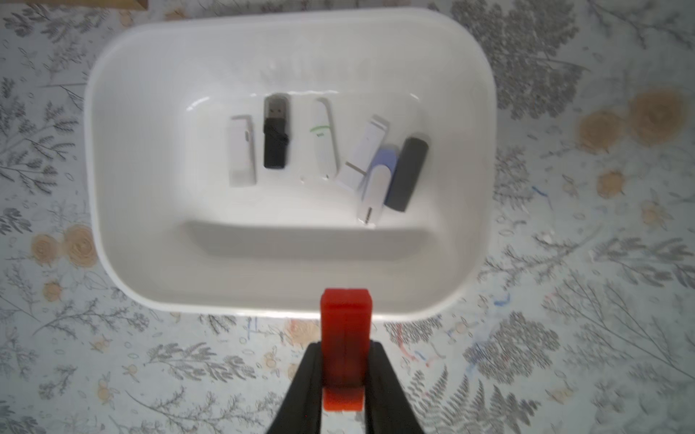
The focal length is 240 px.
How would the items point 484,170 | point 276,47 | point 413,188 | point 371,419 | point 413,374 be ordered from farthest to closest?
1. point 413,374
2. point 413,188
3. point 276,47
4. point 484,170
5. point 371,419

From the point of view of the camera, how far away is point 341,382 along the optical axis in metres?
0.082

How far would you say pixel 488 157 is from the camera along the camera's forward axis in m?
0.133

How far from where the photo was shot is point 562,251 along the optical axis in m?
0.195

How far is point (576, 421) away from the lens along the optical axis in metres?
0.204

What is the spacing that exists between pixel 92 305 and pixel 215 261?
0.461ft

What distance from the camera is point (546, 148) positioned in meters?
0.191

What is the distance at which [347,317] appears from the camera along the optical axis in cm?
7.7

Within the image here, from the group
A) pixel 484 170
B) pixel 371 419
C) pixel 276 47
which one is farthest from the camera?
pixel 276 47

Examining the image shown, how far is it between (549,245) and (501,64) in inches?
5.45

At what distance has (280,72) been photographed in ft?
0.595

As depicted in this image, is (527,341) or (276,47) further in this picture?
(527,341)

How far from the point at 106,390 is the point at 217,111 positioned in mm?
278

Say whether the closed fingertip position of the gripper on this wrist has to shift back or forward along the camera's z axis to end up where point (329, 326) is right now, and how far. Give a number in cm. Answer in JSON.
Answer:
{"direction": "back", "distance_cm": 1.8}

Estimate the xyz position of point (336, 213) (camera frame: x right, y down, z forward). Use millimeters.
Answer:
(-6, -2, 205)

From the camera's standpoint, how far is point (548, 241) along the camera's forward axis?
0.642ft

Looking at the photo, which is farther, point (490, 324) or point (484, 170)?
point (490, 324)

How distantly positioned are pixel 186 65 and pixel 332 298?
190mm

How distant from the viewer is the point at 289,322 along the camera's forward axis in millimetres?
220

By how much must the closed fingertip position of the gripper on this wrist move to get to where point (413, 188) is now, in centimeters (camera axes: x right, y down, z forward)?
(5.4, -7.1, 9.8)

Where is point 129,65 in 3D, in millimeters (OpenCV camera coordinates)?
(-139, -92, 158)

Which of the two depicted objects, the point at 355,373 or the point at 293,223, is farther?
the point at 293,223

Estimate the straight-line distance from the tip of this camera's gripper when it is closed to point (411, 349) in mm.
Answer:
143

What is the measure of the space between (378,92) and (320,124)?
0.051m

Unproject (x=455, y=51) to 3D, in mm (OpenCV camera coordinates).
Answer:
(63, -86, 137)

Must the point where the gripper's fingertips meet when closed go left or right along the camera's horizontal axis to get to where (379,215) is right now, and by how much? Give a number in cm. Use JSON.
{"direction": "right", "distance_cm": 2.8}

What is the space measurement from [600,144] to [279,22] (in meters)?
0.244
